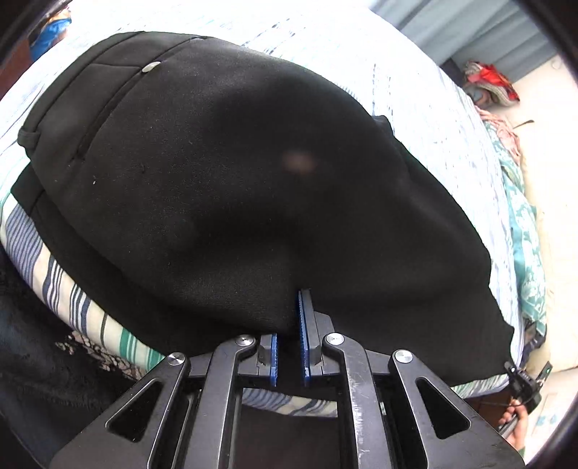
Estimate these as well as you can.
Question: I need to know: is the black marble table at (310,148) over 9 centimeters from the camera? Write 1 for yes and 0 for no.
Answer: I can't find the black marble table in this picture.

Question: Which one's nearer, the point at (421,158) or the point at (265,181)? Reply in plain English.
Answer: The nearer to the camera, of the point at (421,158) and the point at (265,181), is the point at (265,181).

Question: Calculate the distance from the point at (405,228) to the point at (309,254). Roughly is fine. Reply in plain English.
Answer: The point at (405,228) and the point at (309,254) are 8 centimeters apart.

